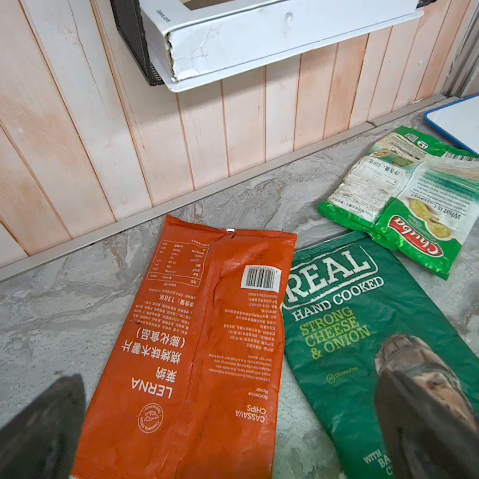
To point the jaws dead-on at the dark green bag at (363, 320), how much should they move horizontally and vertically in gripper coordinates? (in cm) The in-plane displacement from the gripper axis to the dark green bag at (363, 320) amounts to 15.4 centimetres right and 18.4 centimetres down.
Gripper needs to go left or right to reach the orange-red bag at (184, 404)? Compared with the jaws, the orange-red bag at (184, 404) is off to the left.
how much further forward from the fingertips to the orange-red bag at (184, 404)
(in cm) For the fingertips to be even with the orange-red bag at (184, 404), the arm must advance 13.7 centimetres.
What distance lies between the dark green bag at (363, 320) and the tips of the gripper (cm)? From the end effector fingertips to the dark green bag at (363, 320) it is 31.5 centimetres.
